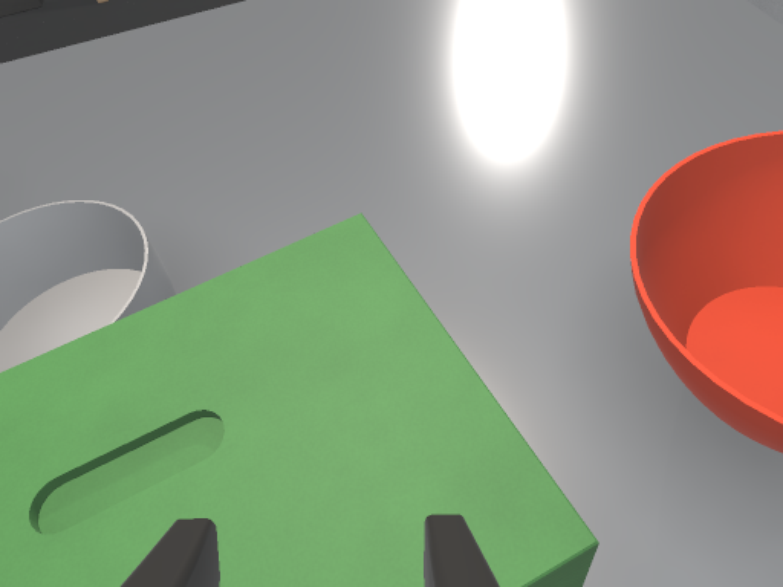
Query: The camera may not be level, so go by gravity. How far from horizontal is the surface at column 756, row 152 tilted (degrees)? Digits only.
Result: 77
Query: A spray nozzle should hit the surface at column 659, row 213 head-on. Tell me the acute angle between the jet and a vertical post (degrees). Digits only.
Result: 71
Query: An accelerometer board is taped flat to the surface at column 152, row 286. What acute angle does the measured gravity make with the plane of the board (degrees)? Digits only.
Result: 1
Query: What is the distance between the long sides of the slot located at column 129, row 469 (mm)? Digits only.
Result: 15
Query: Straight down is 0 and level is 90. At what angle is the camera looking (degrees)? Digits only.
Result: 40
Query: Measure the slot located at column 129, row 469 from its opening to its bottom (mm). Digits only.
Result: 4
